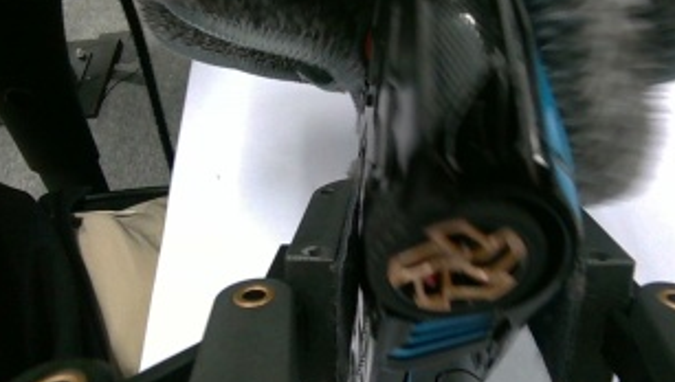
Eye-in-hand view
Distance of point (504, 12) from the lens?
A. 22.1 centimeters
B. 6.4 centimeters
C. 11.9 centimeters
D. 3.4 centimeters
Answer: B
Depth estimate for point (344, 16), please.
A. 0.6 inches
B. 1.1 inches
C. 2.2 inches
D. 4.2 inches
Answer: D
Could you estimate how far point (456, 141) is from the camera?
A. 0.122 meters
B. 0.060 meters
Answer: B
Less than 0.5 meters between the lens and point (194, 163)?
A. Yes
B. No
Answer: A
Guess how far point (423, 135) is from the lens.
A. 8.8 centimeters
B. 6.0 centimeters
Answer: B
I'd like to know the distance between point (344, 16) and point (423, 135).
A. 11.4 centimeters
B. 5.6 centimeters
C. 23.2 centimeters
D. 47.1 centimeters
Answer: B
